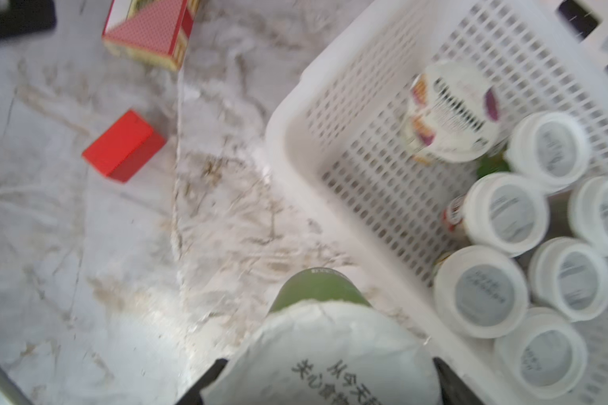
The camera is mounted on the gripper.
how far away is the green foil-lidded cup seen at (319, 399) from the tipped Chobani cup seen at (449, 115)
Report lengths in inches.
10.1 inches
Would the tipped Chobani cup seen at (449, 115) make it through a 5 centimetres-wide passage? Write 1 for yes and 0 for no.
0
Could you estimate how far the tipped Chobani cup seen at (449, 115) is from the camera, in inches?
10.0 inches
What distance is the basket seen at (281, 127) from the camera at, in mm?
188 millimetres
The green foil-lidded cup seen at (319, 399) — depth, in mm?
69 millimetres
